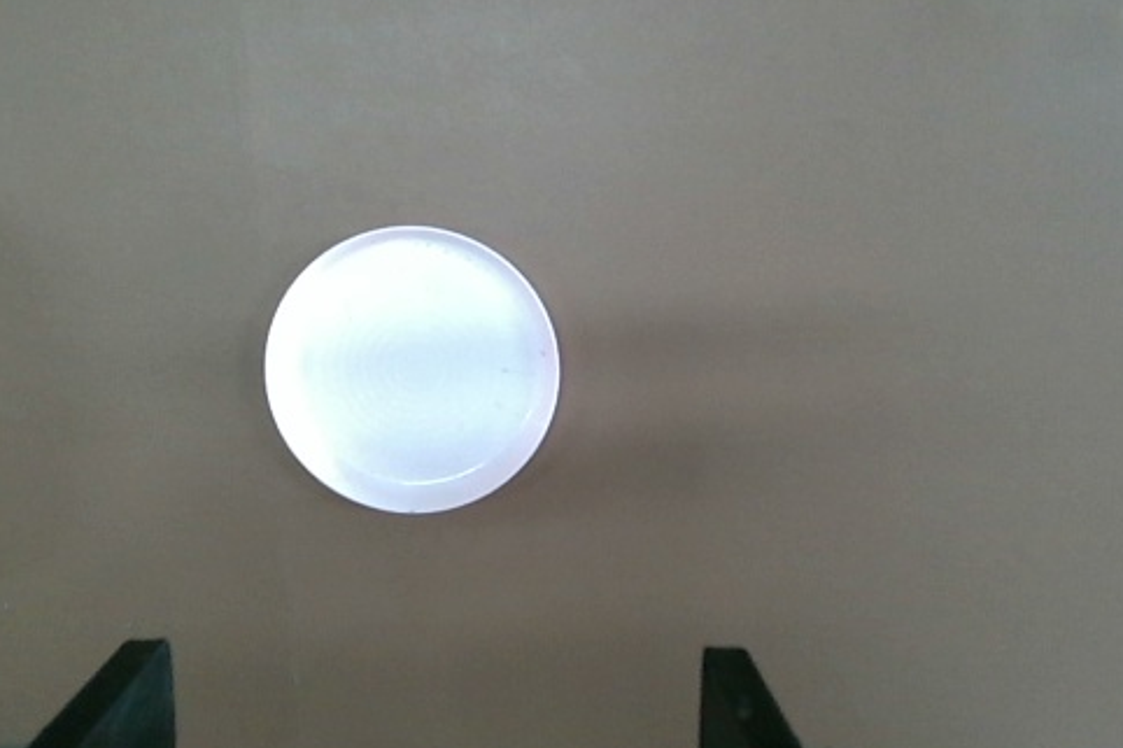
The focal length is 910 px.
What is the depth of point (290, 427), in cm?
57.5
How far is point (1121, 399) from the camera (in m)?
0.60
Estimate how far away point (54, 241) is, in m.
0.57
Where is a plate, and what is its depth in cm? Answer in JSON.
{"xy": [411, 364], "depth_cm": 58.3}
